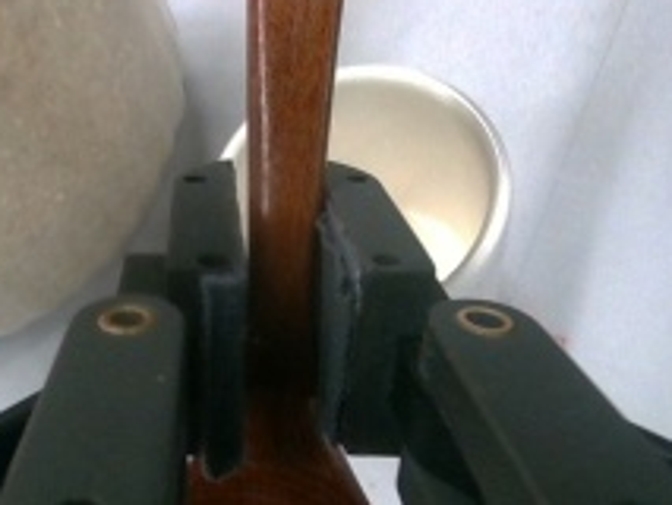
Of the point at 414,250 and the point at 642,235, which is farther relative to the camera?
the point at 642,235

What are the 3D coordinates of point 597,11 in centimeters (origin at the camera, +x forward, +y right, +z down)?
(23.6, 8.1, -7.6)

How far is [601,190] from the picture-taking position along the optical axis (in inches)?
8.37

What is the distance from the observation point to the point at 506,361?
0.247ft

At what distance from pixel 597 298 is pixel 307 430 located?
12.7 centimetres

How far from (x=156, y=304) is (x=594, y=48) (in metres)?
0.19

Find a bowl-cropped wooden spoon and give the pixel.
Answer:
(294,80)

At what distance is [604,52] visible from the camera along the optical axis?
0.754ft

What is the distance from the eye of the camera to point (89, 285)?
8.97 inches

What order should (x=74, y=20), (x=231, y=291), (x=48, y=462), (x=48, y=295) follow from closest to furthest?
(x=48, y=462) < (x=231, y=291) < (x=74, y=20) < (x=48, y=295)

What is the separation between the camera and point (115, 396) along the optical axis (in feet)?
0.21

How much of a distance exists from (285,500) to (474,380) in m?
0.04

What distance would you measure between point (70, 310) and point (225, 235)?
0.516 ft

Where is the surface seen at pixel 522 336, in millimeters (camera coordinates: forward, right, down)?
(81, 20, 9)

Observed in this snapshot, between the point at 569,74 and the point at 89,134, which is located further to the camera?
the point at 569,74

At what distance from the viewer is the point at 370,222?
3.80 inches

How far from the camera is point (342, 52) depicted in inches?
9.79

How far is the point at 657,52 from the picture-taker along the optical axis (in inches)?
8.92
